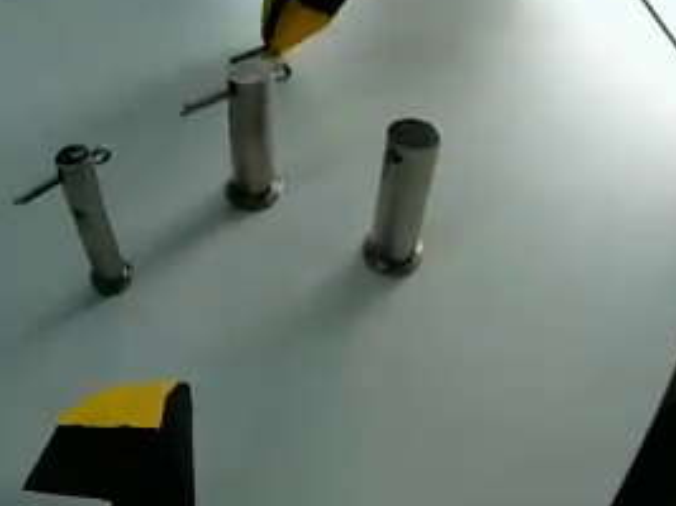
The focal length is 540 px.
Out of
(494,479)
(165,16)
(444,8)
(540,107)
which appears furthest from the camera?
(444,8)

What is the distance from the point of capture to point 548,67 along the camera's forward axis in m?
0.371

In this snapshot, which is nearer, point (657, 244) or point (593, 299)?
point (593, 299)

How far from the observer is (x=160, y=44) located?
0.341m

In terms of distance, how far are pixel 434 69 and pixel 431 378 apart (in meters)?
0.232

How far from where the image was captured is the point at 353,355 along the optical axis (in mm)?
200

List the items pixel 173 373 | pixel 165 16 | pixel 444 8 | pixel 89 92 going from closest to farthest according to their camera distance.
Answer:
pixel 173 373 → pixel 89 92 → pixel 165 16 → pixel 444 8

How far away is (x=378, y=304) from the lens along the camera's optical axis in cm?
21.6

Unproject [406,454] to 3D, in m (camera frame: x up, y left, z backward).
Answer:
(-0.069, -0.020, -0.174)

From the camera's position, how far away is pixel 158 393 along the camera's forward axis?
109 millimetres

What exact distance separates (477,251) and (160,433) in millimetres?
177

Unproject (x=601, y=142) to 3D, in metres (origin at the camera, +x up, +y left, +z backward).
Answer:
(0.068, -0.166, -0.306)

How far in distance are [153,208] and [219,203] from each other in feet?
0.104

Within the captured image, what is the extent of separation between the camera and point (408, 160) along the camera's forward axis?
0.602 feet

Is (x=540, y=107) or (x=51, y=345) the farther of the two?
(x=540, y=107)

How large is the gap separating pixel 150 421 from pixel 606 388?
17.0cm

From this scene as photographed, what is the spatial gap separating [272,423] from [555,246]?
156mm

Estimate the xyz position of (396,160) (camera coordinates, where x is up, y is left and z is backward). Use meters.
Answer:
(0.032, -0.020, -0.186)

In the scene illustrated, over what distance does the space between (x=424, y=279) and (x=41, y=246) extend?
172 millimetres

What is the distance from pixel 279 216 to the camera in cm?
24.5

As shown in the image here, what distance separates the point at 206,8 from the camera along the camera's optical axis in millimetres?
383

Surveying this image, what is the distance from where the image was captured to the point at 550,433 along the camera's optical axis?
18.0cm

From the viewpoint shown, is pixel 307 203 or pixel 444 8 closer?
pixel 307 203
